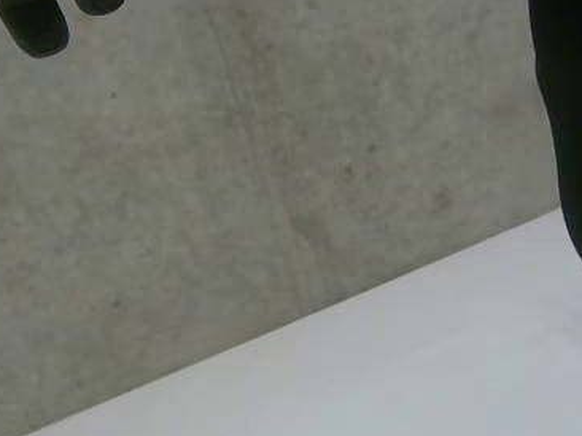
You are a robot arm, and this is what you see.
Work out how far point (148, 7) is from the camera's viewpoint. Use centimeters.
65.6 cm

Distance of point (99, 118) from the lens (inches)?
25.9 in

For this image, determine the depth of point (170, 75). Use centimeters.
67.5 cm

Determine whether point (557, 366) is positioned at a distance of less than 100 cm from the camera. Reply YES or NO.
YES

